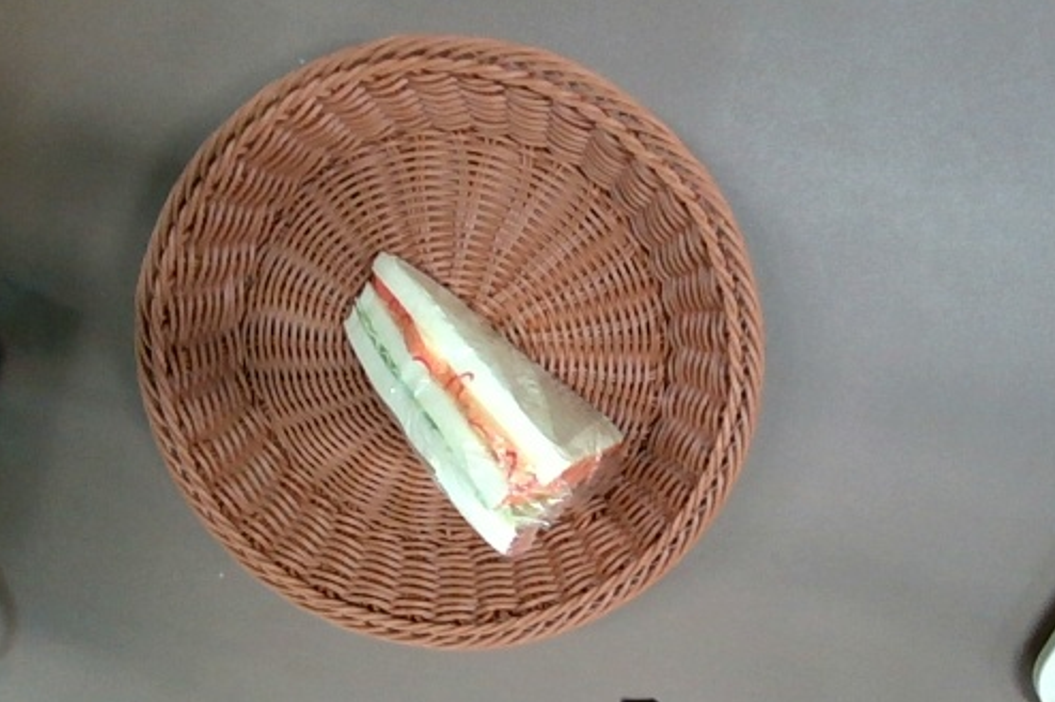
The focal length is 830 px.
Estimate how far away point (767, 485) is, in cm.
45.0
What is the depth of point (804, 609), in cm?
47.0
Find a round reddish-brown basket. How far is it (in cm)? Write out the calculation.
Pixel: (485, 161)
Edges: (137, 342), (761, 342)
Size in pixels = 761 - 137 = 624 px
Actual size ~ 28.8 cm
Distance = focal length * actual size / size in pixels = 830 * 28.8 / 624 = 38.3 cm
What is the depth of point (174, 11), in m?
0.400
